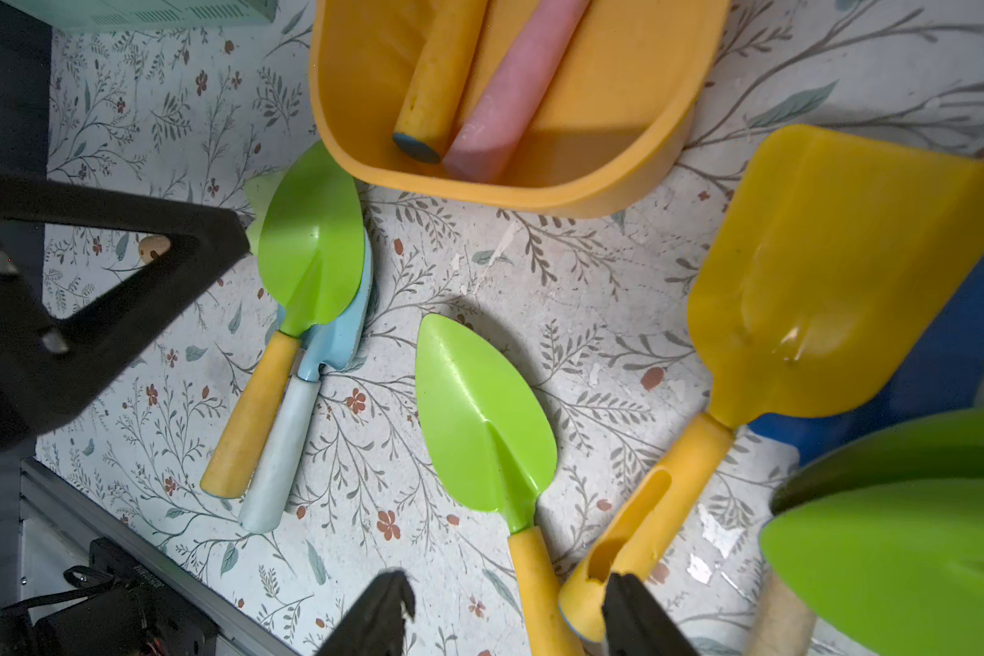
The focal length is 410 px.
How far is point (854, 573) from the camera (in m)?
0.136
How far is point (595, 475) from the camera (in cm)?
20.0
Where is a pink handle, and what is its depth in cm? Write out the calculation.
Position in the image: (476, 159)
Endpoints: (494, 72), (541, 100)
Size in the image = √((541 - 494)² + (100 - 72)²) = 55 px
Physical size ≈ 2.4 cm
Distance = focal length · physical size / size in the image = 410 · 2.4 / 55 = 17.9 cm
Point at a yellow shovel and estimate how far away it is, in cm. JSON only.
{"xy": [860, 225], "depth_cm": 13.8}
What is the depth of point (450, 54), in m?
0.200
